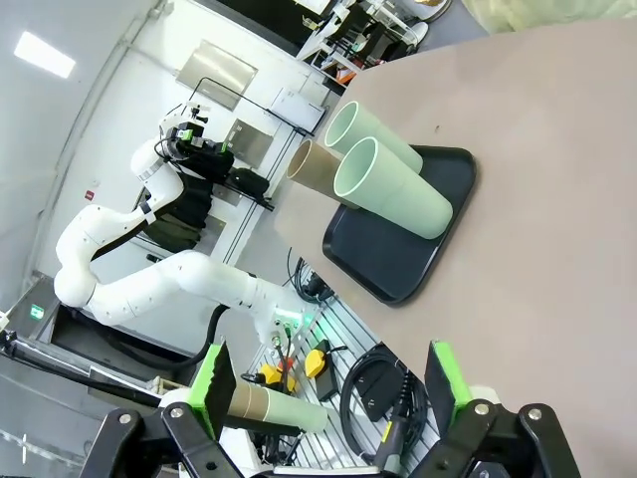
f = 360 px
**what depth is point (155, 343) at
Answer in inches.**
The depth is 164.5 inches.

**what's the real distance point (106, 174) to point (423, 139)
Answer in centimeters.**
Close to 410.2 centimeters.

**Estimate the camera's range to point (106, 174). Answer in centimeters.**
The depth is 364.6 centimeters.

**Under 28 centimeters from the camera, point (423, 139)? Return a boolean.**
false

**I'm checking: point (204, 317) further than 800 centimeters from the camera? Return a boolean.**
false

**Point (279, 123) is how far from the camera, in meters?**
4.215 meters.

